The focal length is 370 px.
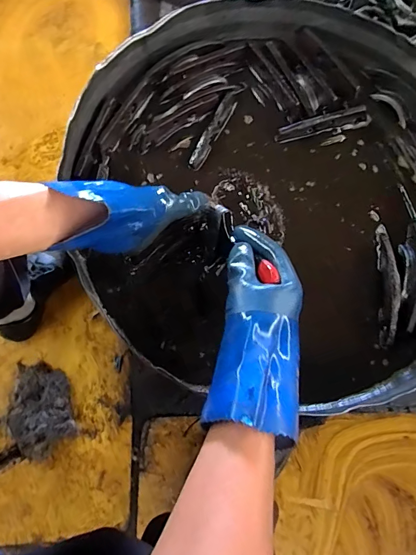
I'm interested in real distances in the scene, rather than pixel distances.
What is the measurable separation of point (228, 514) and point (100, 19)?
4.026 feet

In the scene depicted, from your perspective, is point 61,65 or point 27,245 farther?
point 61,65

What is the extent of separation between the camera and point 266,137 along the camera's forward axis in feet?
1.851

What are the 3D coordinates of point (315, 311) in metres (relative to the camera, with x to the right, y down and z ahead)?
(0.151, 0.048, 0.523)

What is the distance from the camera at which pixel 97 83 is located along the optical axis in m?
0.516

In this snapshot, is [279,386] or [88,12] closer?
[279,386]

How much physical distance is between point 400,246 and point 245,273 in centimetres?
27.9

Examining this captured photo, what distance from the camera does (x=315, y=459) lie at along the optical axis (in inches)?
30.69

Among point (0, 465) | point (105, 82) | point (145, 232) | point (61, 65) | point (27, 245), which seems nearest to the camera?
point (27, 245)

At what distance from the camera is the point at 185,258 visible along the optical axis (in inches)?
19.90

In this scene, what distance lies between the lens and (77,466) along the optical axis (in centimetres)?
76.0

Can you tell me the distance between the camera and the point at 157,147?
55.2cm

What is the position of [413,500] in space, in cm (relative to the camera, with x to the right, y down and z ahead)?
(43.6, 47.2, 79.1)

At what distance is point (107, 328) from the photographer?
831mm

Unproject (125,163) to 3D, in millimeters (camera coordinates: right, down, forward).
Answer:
(-122, -168, 550)

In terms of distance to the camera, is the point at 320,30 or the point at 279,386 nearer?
the point at 279,386

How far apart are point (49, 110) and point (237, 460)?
98.5cm

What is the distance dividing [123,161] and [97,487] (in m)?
0.641

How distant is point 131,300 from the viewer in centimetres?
48.9

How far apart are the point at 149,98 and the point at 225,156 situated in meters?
0.149

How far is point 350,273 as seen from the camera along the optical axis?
0.525m

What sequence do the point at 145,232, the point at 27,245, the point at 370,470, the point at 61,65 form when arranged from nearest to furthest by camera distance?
1. the point at 27,245
2. the point at 145,232
3. the point at 370,470
4. the point at 61,65

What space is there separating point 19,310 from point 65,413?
0.226 m
